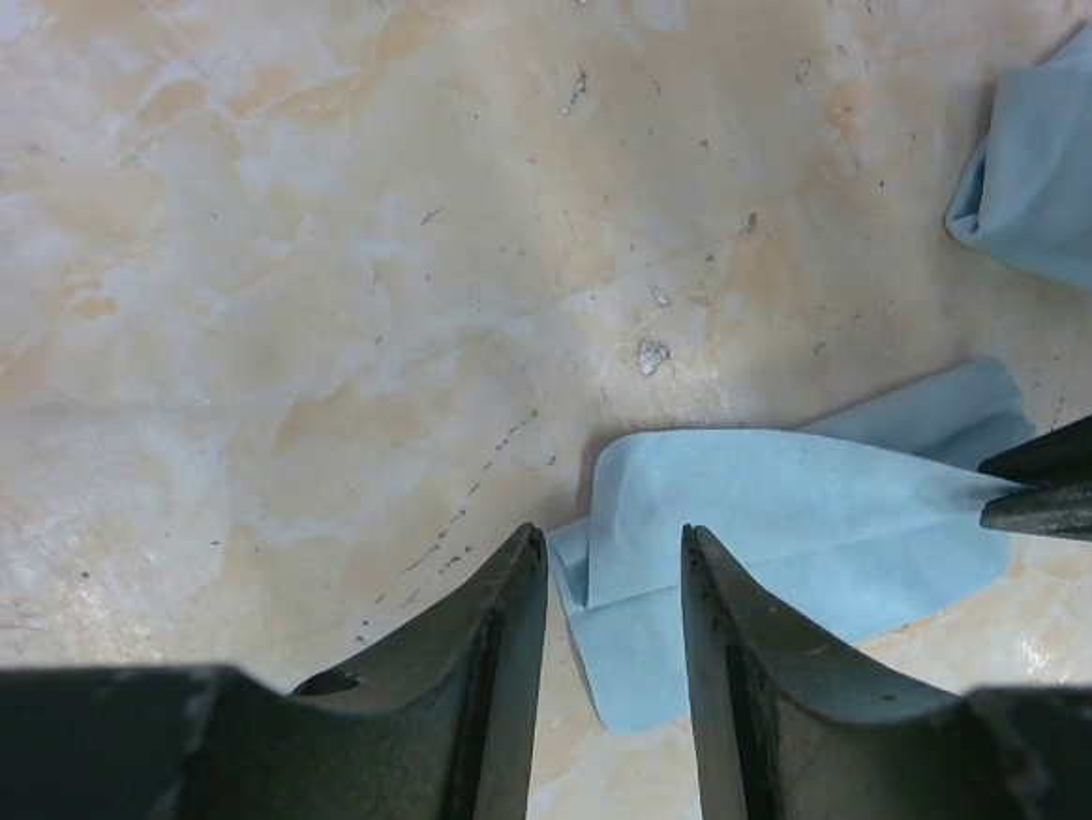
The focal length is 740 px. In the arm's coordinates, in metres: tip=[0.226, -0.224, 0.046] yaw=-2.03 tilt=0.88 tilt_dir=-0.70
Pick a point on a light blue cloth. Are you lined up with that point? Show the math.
Light blue cloth: at (1077, 192)
Where the gripper would land if lowered straight down: (579, 526)
Gap right in the image: about 0.130 m
Gap up in the image: about 0.087 m
Image right, in the arm's axes = (cos(yaw), sin(yaw)) = (cos(-2.03), sin(-2.03)) = (-0.443, -0.896)
Image up, in the arm's axes = (-sin(yaw), cos(yaw)) = (0.896, -0.443)
Move = gap right * image right + gap up * image up = 0.130 * (-0.443, -0.896) + 0.087 * (0.896, -0.443) = (0.020, -0.155) m
New position = tip + move = (0.226, -0.224) + (0.020, -0.155) = (0.246, -0.379) m
Distance to move = sqrt(0.020^2 + (-0.155)^2) = 0.156 m
Lined up (within 0.02 m)? 0.156 >= 0.02, so no
